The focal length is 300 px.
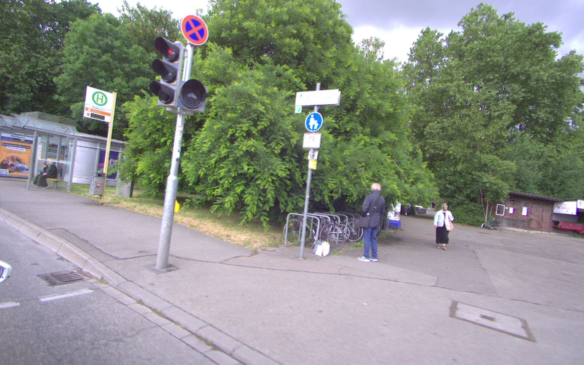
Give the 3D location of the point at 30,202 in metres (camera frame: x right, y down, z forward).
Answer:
(-7.74, 0.32, 8.83)

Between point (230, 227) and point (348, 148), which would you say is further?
point (348, 148)

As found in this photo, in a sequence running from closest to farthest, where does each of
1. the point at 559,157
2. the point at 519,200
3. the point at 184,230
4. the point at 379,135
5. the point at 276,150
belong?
1. the point at 184,230
2. the point at 276,150
3. the point at 379,135
4. the point at 519,200
5. the point at 559,157

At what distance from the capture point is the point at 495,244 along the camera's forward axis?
15.0 m

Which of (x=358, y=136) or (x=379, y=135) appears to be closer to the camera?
(x=358, y=136)

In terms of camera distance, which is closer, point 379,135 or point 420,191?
point 420,191

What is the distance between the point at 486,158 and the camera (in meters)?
22.8

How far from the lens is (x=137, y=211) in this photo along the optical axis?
30.9 feet

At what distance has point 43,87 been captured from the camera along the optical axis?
30238mm

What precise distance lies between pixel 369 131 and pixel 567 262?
936 cm

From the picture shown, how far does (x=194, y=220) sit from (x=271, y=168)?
9.64ft

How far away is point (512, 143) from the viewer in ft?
91.6

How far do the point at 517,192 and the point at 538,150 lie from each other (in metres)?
8.77

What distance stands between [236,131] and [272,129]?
0.98 meters

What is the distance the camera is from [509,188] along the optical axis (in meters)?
21.6

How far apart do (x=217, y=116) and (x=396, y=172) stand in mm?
6555

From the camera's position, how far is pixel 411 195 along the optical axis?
9.46 m

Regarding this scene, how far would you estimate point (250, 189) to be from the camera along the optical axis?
7.79m

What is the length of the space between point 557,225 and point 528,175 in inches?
171

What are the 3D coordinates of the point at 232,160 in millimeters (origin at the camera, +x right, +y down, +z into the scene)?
(-1566, -759, 7765)

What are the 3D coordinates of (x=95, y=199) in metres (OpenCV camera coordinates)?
(-7.35, 0.30, 11.15)

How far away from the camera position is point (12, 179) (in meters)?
15.2

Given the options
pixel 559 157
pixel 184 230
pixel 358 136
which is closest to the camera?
pixel 184 230
